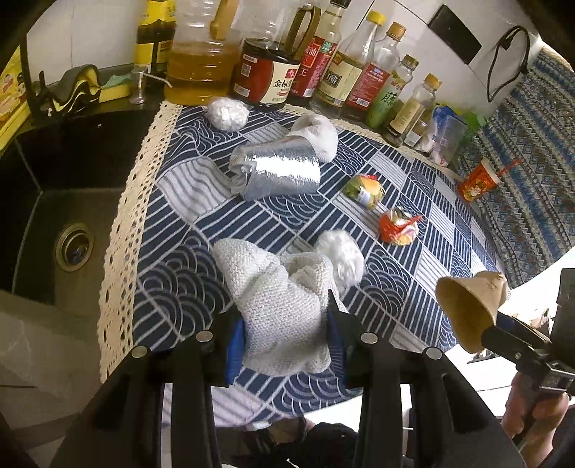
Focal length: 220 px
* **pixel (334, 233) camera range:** 0.193 m
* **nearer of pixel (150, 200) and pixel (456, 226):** pixel (150, 200)
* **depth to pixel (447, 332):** 0.236 m
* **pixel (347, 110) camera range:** 0.404 m
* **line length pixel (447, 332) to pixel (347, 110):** 0.451 m
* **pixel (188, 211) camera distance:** 0.197 m
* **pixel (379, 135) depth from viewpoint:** 0.437 m
